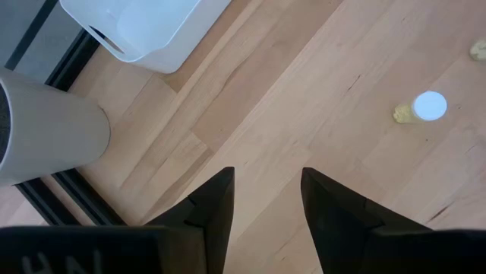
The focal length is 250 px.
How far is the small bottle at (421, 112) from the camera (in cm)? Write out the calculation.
Actual size ≈ 2.3 cm
Edges: (414, 98), (426, 121)
Size in pixels = √((426 - 414)² + (121 - 98)²) = 26 px
Distance from the camera = focal length · actual size / size in pixels = 250 · 2.3 / 26 = 22.1 cm
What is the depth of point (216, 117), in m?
0.325
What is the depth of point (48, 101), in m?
0.264
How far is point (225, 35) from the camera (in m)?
0.323
